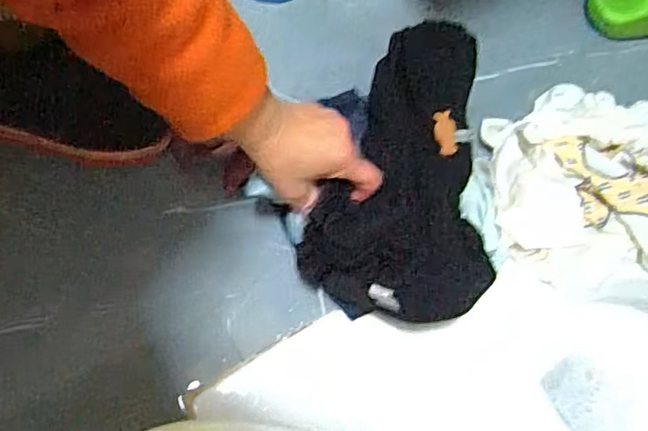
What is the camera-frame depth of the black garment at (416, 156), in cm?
52.6
